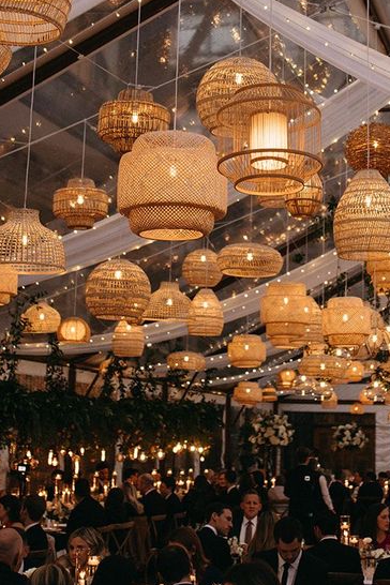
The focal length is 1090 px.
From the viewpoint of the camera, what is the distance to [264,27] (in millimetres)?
10066

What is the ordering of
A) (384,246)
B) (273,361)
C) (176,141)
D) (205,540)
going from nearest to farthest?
(176,141)
(384,246)
(205,540)
(273,361)

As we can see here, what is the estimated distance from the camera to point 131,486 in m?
15.1

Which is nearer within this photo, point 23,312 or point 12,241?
point 12,241

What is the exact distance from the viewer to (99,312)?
8.30 meters

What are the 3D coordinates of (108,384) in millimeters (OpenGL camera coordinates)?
(-1224, -1294, -15875)

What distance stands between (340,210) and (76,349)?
32.3 feet

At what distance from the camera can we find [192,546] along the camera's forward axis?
7.86 meters

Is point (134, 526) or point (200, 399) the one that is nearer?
point (134, 526)

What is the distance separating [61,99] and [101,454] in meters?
9.83

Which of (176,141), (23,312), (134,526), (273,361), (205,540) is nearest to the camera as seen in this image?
(176,141)

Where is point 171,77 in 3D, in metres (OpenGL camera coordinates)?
(-0.23, 2.10, -10.55)

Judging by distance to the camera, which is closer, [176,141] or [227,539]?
[176,141]

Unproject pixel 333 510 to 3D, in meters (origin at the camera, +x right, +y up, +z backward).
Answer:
(1.96, -3.06, -15.65)

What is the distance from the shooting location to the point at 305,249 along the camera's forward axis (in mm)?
16867

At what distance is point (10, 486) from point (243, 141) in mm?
6990

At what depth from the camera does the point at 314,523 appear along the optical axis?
10.0 m

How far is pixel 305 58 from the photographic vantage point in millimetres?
10800

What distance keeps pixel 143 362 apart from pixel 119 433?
11.4 ft

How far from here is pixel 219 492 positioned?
15393mm

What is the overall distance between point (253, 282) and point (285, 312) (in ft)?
29.1

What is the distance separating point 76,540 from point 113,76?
4.64 m

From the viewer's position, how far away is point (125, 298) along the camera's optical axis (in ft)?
26.8
